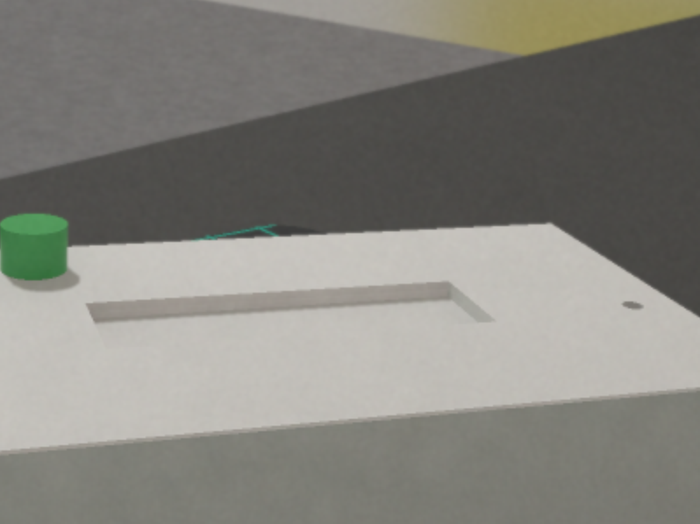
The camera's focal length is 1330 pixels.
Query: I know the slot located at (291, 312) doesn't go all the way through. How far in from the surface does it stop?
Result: 0.4 cm.
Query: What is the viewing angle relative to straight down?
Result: 71 deg.
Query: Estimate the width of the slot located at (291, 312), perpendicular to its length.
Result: 2.4 cm.
